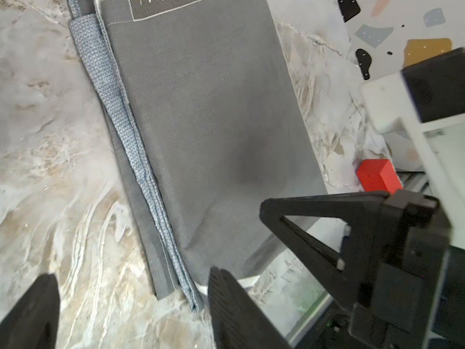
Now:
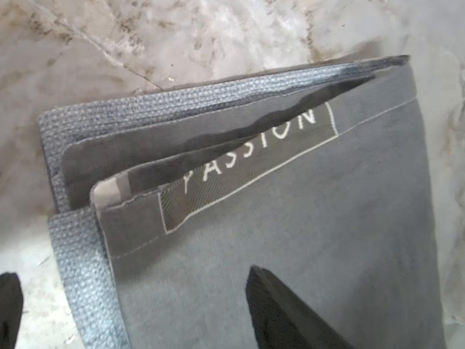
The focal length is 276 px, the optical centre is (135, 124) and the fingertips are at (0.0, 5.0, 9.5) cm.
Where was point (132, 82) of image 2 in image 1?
[64, 32]
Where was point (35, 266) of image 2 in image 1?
[19, 141]
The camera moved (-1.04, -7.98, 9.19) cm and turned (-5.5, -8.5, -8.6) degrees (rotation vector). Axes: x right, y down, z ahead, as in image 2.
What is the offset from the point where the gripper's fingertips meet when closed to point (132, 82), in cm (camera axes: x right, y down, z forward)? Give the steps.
In image 1: (64, 32)
Lens distortion: small, but non-square pixels can throw off triangulation
Depth by eye ~ 13.4 cm
Right of the camera = (x - centre x) * depth / focal length = (132 - 135) * 13.4 / 276 = -0.1 cm
Down from the camera = (y - centre y) * depth / focal length = (82 - 124) * 13.4 / 276 = -2.0 cm
Offset = (right, down, depth) - fingertips = (-0.1, -2.0, 13.4) - (0.0, 5.0, 9.5) = (-0.1, -7.0, 3.9) cm
Between the fingers? no
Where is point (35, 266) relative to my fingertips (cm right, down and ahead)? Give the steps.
In image 1: (19, 141)
Lens distortion: small
Without the rotation = (19, 141) rotated by (5.5, 8.5, 8.6) degrees = (65, 101)
Parallax in y = 101 - 266 = -165 px
Pixels from centre = 101 - 124 = -23 px
Depth = (focal length * move down - pixels from centre * move ahead) / parallax = (276 * (-7.98) - (-23) * 9.19) / (-165) = (-2202.48 - (-211.37)) / (-165) = -1991.11 / (-165) = 12.1 cm
Right of the camera ~ -4.4 cm
Down from the camera ~ 5.8 cm
Offset = (right, down, depth) - fingertips = (-4.4, 5.8, 12.1) - (0.0, 5.0, 9.5) = (-4.4, 0.8, 2.6) cm
Between the fingers? no
